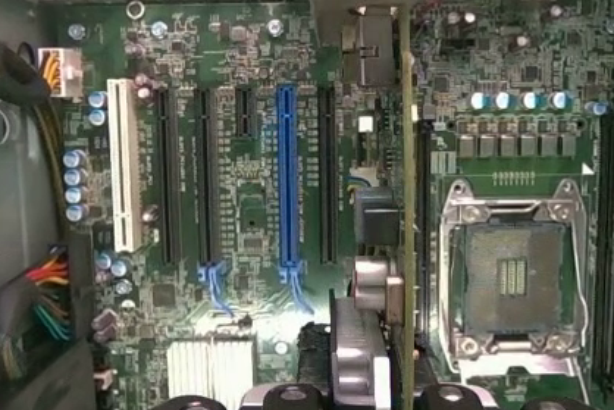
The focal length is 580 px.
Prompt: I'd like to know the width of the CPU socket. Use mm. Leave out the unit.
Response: 76

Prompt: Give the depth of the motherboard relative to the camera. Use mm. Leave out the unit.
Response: 297

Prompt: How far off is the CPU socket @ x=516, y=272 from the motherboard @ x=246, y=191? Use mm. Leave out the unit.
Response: 146

